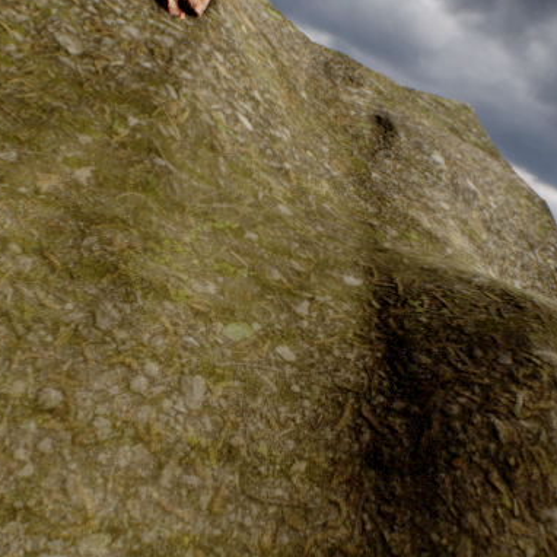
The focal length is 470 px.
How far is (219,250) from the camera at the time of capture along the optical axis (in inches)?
950

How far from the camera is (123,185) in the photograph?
78.1ft

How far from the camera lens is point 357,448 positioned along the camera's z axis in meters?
18.6

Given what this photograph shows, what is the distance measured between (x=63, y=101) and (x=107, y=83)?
11.2 ft

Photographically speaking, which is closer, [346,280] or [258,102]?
[346,280]

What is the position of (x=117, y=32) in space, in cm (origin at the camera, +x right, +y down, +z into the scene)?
(-1076, -1644, 3170)

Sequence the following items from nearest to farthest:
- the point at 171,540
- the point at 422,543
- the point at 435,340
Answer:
the point at 171,540 < the point at 422,543 < the point at 435,340

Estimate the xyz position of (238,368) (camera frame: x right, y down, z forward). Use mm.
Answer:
(-1694, 3832, 19855)

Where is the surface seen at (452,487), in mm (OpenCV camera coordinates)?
(6703, 8031, 17686)

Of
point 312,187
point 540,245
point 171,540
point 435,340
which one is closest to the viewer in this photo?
point 171,540

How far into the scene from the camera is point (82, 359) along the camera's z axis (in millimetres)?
17194

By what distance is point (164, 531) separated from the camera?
15083mm

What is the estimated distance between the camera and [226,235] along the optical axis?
25.2m

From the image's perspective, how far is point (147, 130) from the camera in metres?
26.8

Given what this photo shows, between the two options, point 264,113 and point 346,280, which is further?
point 264,113

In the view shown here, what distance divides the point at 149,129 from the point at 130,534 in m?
20.9

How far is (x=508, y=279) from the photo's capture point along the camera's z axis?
44.3 m

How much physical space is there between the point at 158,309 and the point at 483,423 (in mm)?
14394

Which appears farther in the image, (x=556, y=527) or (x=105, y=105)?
(x=105, y=105)

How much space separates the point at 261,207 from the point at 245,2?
34581 millimetres

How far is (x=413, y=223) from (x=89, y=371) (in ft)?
87.1

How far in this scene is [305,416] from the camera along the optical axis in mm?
19478

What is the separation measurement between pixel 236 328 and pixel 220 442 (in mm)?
5324
